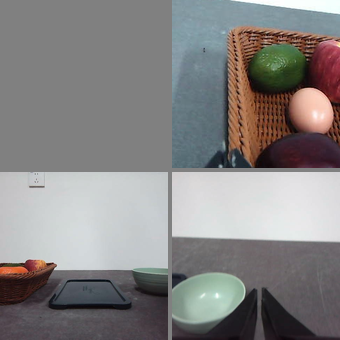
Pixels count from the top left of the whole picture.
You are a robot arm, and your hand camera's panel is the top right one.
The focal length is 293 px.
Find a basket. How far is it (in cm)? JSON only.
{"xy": [243, 121], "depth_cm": 22.8}
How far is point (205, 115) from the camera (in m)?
0.333
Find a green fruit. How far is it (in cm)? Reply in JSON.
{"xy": [277, 67], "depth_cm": 33.5}
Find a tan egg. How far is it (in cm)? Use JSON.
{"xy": [311, 110], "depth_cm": 28.8}
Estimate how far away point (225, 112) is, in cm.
34.3
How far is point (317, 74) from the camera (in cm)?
34.8
